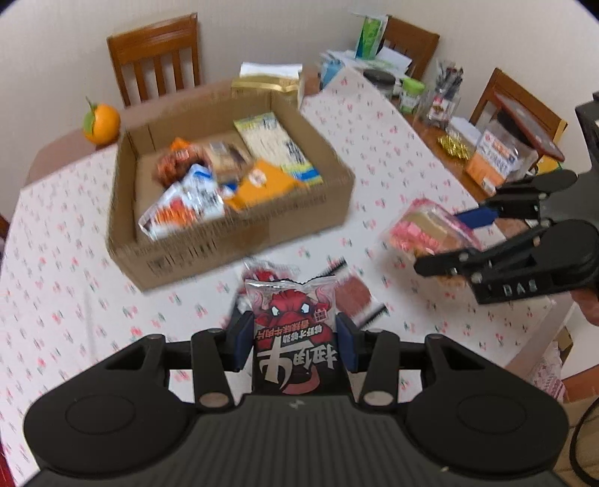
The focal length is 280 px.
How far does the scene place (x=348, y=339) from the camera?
115 mm

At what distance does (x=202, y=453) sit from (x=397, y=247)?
20.0cm

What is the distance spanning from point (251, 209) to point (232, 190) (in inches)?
4.07

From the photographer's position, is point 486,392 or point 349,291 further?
point 349,291

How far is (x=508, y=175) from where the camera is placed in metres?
0.342

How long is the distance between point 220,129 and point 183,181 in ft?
0.457

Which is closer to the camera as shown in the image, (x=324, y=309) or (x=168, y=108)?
(x=324, y=309)

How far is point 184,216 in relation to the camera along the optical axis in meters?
0.300

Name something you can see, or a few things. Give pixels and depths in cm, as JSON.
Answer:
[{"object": "orange", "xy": [101, 120], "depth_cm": 38.3}, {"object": "cardboard box", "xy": [232, 240], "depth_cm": 26.6}, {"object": "pink packet", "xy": [423, 229], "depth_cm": 20.7}, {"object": "pen holder", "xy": [447, 94], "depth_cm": 44.7}]

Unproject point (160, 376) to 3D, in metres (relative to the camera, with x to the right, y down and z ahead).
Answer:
(-0.041, 0.038, 0.071)

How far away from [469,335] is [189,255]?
1.029 ft

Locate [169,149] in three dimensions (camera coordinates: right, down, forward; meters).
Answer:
(-0.205, -0.164, 0.395)

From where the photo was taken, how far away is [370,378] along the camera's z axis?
0.069 meters

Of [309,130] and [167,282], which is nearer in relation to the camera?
[167,282]

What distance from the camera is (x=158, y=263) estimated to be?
24.1cm

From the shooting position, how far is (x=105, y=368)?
0.065 metres

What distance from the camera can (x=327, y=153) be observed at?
311mm

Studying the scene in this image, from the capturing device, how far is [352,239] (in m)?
0.328
